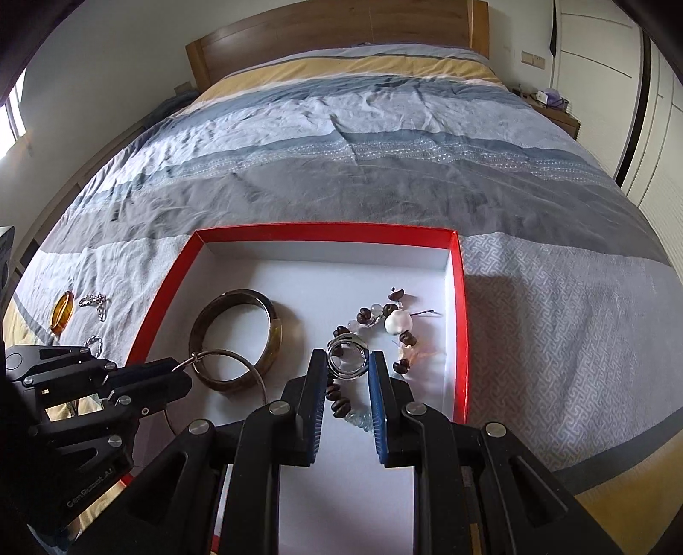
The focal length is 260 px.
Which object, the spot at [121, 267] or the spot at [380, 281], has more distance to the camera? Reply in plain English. The more distant is the spot at [121, 267].
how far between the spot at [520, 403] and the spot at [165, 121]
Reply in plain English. Close to 1593 millimeters.
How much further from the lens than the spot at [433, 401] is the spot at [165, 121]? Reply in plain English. My estimate is 762 millimeters.
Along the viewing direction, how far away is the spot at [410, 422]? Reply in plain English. Looks like 74 millimeters.
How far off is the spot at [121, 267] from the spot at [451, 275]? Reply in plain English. roughly 367 millimeters
